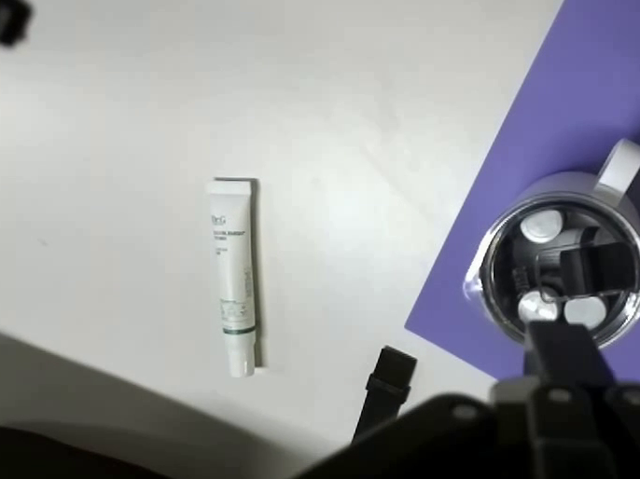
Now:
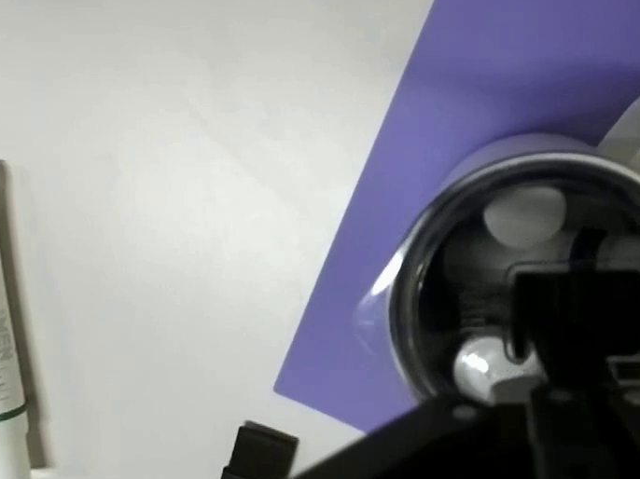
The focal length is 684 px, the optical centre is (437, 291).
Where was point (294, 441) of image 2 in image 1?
[414, 360]
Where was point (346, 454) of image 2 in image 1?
on the gripper
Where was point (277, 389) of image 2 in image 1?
[406, 326]
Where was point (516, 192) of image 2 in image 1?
[542, 219]
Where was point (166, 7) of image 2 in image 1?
[359, 95]
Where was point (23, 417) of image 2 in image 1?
[253, 333]
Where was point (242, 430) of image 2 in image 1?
[383, 350]
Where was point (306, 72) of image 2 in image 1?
[437, 135]
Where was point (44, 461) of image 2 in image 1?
[261, 362]
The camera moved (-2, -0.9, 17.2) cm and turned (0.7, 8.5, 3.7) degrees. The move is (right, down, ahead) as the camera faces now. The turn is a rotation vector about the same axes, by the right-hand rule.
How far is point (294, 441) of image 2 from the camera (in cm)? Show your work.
Same point in image 1: (414, 360)
Lens distortion: small
With the camera's turn undone = (414, 360) rotated by (-0.7, -8.5, -3.7) degrees = (316, 374)
Shift in y = 374 − 441 = -67 px
Pixels from centre = 374 − 291 = 83 px
Depth = (focal length × move down − pixels from centre × move ahead) ÷ shift = (684 × (-0.9) − 83 × 17.2) ÷ (-67) = (-615.6 − 1427.6) ÷ (-67) = -2043.2 ÷ (-67) = 30.5 cm
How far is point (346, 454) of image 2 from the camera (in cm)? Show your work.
Same point in image 1: it moves with the camera, so can't triangulate
Estimated depth ≈ 10.8 cm
